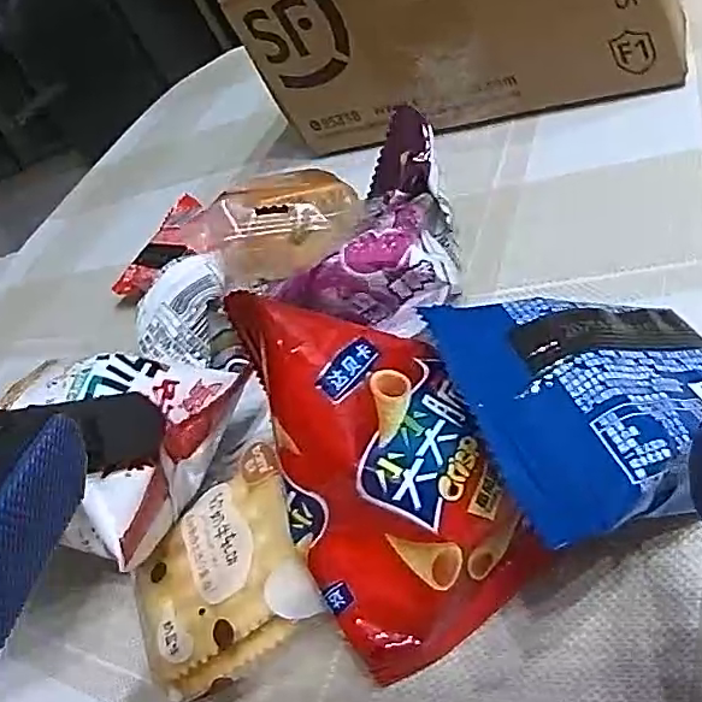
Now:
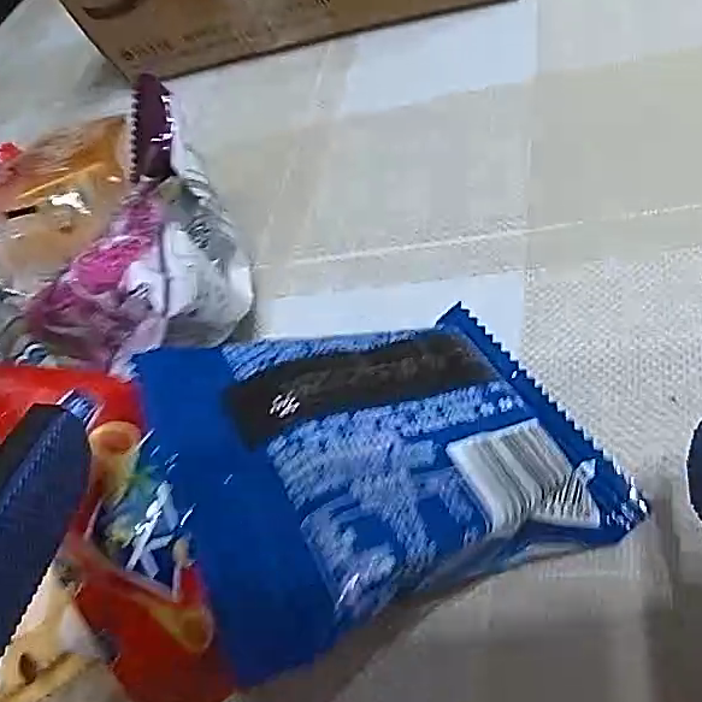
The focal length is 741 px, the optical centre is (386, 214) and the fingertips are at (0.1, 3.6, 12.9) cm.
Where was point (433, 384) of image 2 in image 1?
[669, 342]
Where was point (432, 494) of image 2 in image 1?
[688, 411]
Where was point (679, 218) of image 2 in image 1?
out of view
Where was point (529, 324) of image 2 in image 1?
out of view
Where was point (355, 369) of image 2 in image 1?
[612, 323]
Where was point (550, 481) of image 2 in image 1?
out of view
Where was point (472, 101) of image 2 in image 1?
[649, 166]
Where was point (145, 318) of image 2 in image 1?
[420, 291]
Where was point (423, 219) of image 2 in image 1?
[614, 255]
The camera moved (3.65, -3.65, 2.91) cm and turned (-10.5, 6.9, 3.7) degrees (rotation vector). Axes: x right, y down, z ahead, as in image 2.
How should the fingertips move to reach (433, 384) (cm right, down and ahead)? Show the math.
In image 1: (669, 342)
Lens distortion: large, but it has little effect on this depth
With the camera's turn undone = (669, 342) rotated by (10.5, -6.9, -3.7) degrees = (571, 188)
Shift in y = 188 - 384 = -196 px
Pixels from centre = 188 - 214 = -26 px
Depth = (focal length * move down - pixels from centre * move ahead) / shift = (741 * (-3.65) - (-26) * 2.91) / (-196) = (-2704.65 - (-75.66)) / (-196) = -2628.99 / (-196) = 13.4 cm
Right of the camera = (x - centre x) * depth / focal length = (433 - 386) * 13.4 / 741 = 0.8 cm
Down from the camera = (y - centre y) * depth / focal length = (384 - 214) * 13.4 / 741 = 3.1 cm
Offset = (right, down, depth) - fingertips = (0.8, 3.1, 13.4) - (0.1, 3.6, 12.9) = (0.7, -0.5, 0.5) cm
Between the fingers? maybe
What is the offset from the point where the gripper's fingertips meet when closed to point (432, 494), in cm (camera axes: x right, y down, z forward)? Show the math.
In image 1: (688, 411)
Lens distortion: large, but it has little effect on this depth
With the camera's turn undone = (688, 411) rotated by (10.5, -6.9, -3.7) degrees = (588, 250)
Shift in y = 250 - 494 = -244 px
Pixels from centre = 250 - 214 = 36 px
Depth = (focal length * move down - pixels from centre * move ahead) / shift = (741 * (-3.65) - 36 * 2.91) / (-244) = (-2704.65 - 104.76) / (-244) = -2809.41 / (-244) = 11.5 cm
Right of the camera ≈ 0.8 cm
Down from the camera ≈ 4.6 cm
Offset = (right, down, depth) - fingertips = (0.8, 4.6, 11.5) - (0.1, 3.6, 12.9) = (0.7, 1.0, -1.4) cm
Between the fingers? yes
